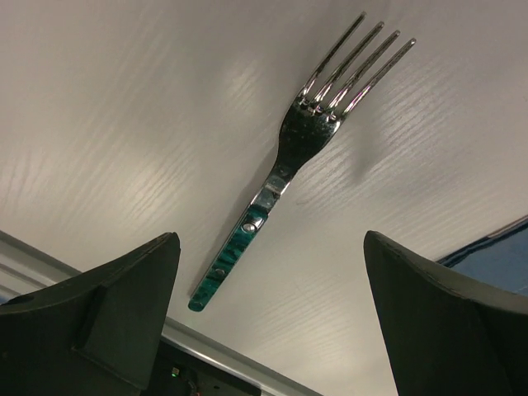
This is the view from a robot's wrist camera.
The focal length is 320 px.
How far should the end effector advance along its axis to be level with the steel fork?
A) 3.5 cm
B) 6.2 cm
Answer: A)
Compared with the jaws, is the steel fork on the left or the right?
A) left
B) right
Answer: B)
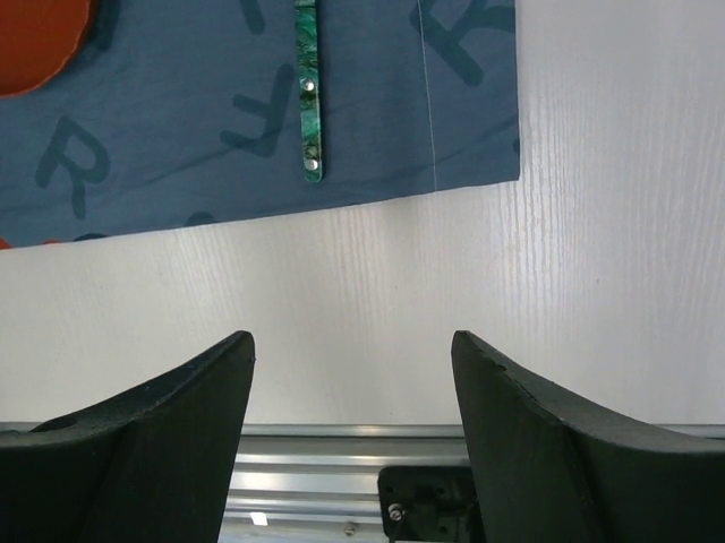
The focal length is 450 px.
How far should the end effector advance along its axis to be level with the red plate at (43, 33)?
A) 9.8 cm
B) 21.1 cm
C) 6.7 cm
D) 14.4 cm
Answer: B)
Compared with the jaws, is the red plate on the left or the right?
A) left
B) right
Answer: A)
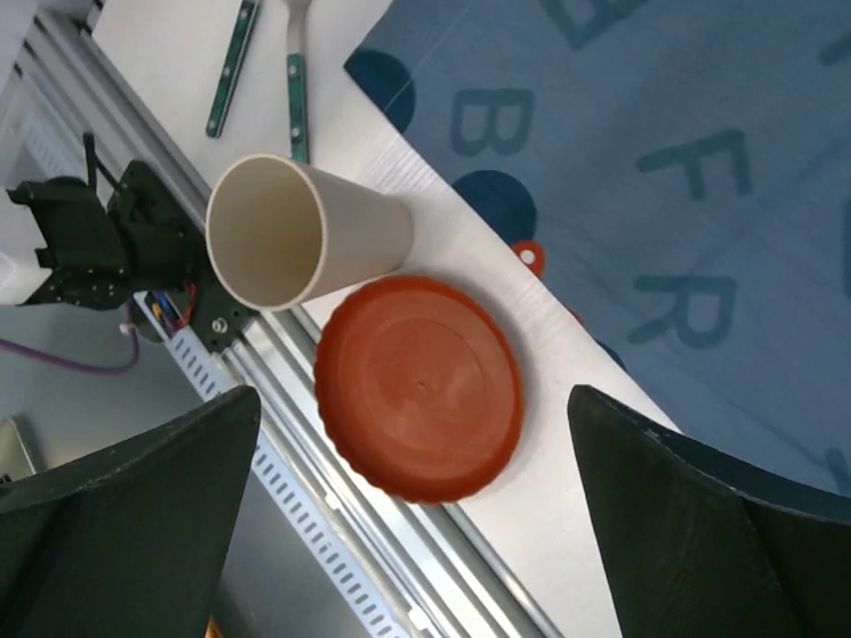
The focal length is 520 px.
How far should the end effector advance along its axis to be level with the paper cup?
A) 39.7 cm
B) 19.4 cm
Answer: B)
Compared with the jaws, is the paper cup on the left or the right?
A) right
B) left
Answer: B)
